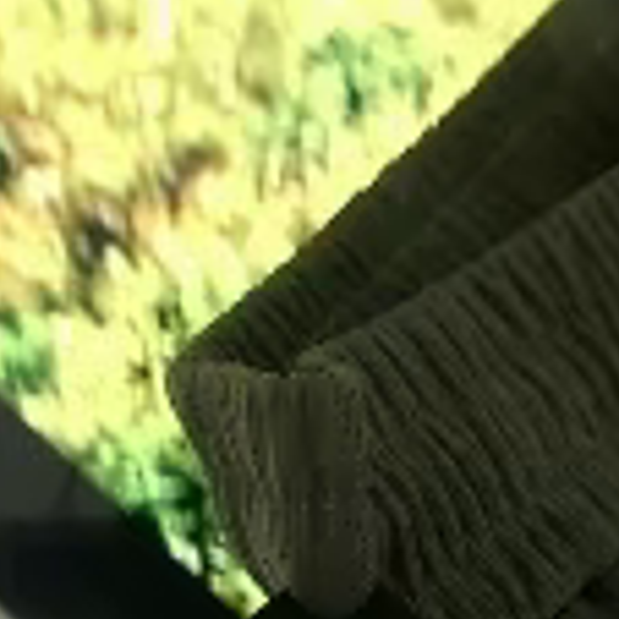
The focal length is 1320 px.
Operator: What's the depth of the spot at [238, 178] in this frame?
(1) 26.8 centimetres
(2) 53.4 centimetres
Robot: 1
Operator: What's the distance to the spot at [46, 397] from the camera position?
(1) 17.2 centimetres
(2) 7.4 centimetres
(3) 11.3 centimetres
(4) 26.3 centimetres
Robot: 4
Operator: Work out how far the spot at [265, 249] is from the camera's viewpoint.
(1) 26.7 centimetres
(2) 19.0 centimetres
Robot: 1
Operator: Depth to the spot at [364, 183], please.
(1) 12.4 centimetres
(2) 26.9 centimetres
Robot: 2
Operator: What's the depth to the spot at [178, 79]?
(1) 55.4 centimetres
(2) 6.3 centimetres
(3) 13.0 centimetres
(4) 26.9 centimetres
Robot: 4
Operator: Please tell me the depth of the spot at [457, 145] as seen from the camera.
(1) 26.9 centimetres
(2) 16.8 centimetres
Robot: 1
